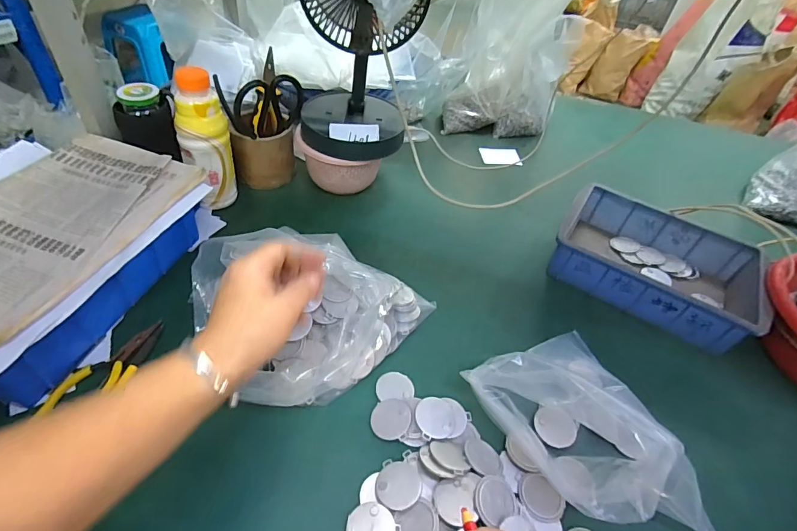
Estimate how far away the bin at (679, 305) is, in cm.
57.7
